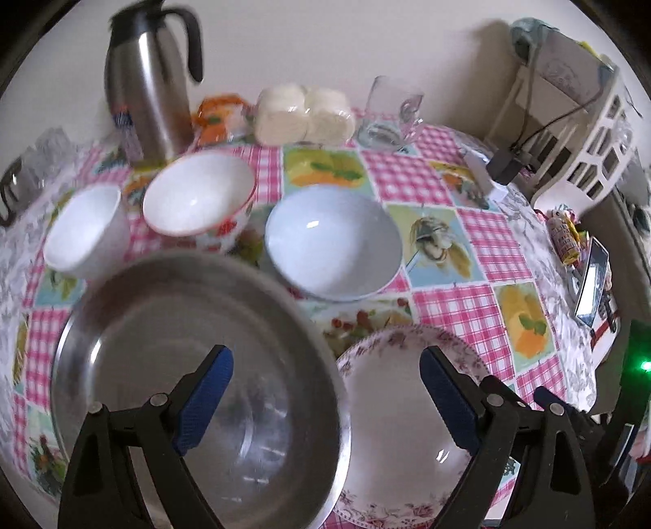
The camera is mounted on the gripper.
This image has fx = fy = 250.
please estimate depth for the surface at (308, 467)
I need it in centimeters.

Maybe 12.5 cm.

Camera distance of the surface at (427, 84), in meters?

The surface at (427, 84) sits about 0.412 m away.

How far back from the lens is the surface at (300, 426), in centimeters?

The surface at (300, 426) sits about 14.9 cm away.

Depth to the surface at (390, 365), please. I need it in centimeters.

20.2 cm or so.

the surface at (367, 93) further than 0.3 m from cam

yes

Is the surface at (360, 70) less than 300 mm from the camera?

no

